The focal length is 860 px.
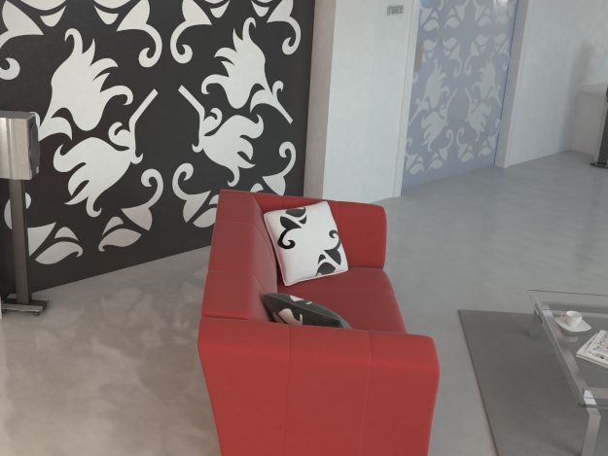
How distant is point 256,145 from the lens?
231 inches

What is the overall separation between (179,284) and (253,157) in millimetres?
1112

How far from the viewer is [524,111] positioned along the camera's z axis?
7.98 metres

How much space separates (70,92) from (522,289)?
9.84ft

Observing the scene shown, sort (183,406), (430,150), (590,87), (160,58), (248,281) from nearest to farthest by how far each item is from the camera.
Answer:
(248,281)
(183,406)
(160,58)
(430,150)
(590,87)

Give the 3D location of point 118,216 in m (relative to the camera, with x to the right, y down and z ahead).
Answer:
(-1.14, -0.07, 5.27)

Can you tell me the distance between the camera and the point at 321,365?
321 cm

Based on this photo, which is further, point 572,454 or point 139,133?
point 139,133

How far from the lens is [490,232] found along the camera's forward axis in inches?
252

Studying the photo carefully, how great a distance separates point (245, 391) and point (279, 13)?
3122mm

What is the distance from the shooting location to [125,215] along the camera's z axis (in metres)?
5.30

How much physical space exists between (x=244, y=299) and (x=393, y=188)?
12.3 feet

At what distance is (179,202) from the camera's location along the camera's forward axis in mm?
5561

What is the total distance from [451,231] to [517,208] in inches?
34.4

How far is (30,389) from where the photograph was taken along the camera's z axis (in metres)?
4.08

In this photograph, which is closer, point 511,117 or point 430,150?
point 430,150

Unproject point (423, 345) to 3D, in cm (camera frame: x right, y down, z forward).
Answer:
(46, 45, 330)

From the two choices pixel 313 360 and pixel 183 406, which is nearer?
pixel 313 360

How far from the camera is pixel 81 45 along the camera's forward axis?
15.6 feet

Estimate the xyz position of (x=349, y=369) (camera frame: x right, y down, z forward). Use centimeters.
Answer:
(17, 53, 323)

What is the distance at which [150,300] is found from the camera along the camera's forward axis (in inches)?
197

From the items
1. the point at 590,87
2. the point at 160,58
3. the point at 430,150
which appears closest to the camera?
the point at 160,58

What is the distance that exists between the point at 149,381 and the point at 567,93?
5737 mm
